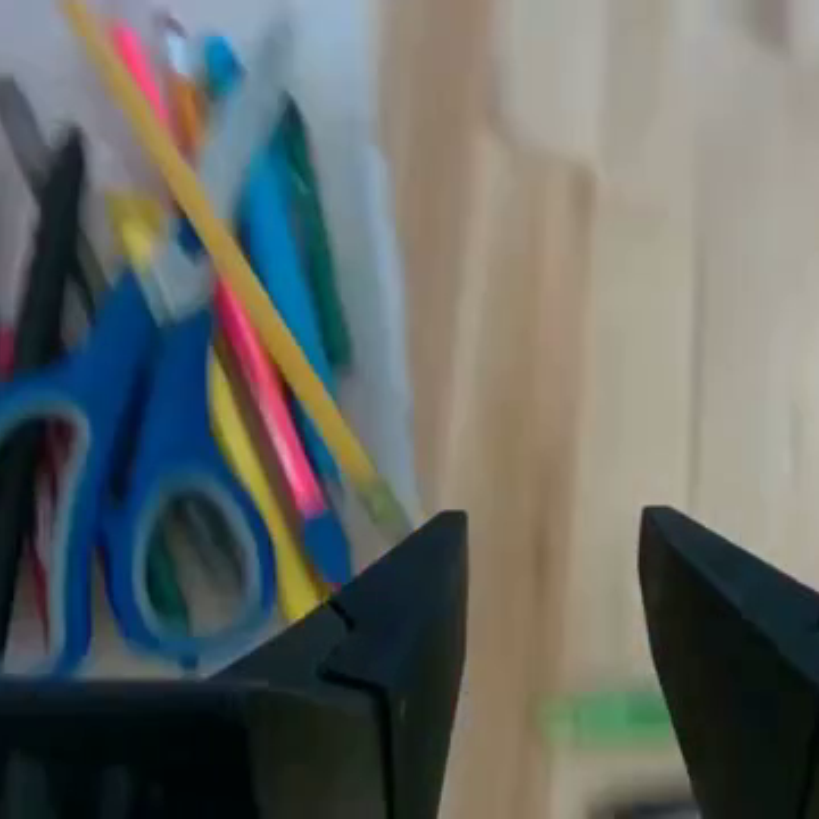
**Looking at this wrist-camera photo, should the end effector go up or down to be pointed right at the yellow pencil near 226,251? Tell me briefly.**
Up, in the image.

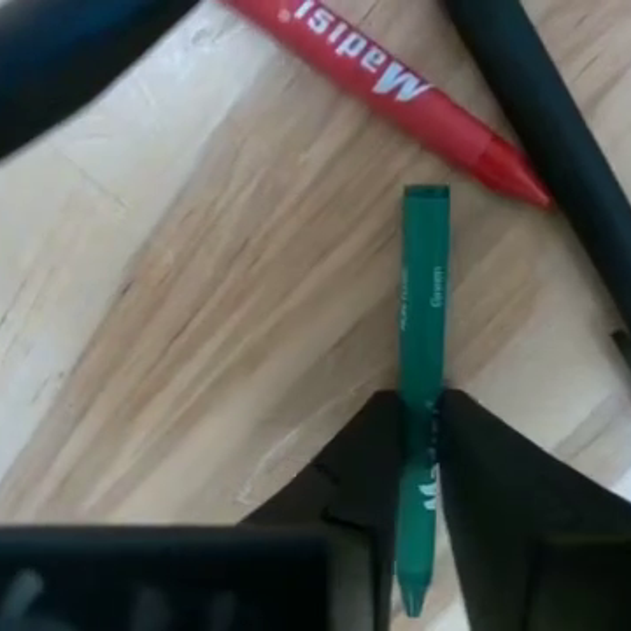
**Looking at this wrist-camera photo, should the end effector go up or down to be pointed right at the green crayon near 418,333? Tell me briefly.**
Up, in the image.

